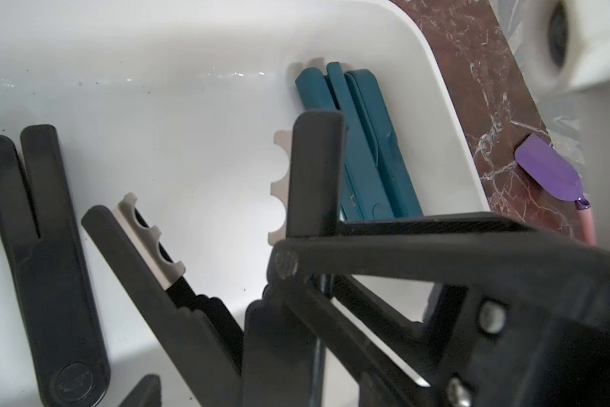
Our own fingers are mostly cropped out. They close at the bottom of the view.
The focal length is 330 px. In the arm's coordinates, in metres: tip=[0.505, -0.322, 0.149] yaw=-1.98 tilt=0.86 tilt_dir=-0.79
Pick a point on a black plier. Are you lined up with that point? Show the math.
Black plier: at (279, 372)
Where the gripper would land if lowered vertically: (238, 382)
Error right in the picture: about 0.010 m
Error up in the picture: about 0.003 m
Picture right, in the arm's axes = (cos(yaw), sin(yaw)) = (cos(-1.98), sin(-1.98)) = (-0.398, -0.917)
Picture up, in the arm's axes = (-sin(yaw), cos(yaw)) = (0.917, -0.398)
Move = error right * picture right + error up * picture up = 0.010 * (-0.398, -0.917) + 0.003 * (0.917, -0.398) = (-0.001, -0.010) m
Goal = tip + move = (0.505, -0.322) + (-0.001, -0.010) = (0.504, -0.332) m
Length of the move = sqrt((-0.001)^2 + (-0.010)^2) = 0.010 m
Lined up (within 0.02 m)? 0.010 < 0.02, so yes
